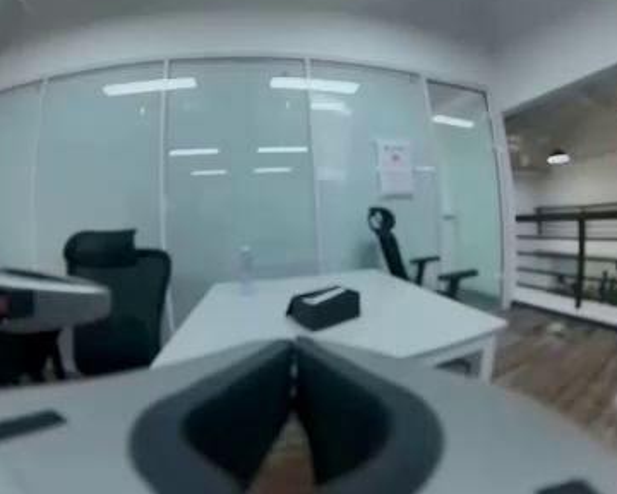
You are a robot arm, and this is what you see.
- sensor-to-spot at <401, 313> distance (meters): 0.9
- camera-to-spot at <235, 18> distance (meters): 1.6
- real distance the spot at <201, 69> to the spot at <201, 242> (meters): 1.3
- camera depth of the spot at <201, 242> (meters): 1.7
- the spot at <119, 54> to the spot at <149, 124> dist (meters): 0.8
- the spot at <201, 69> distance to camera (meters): 1.6
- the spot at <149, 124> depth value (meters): 1.5
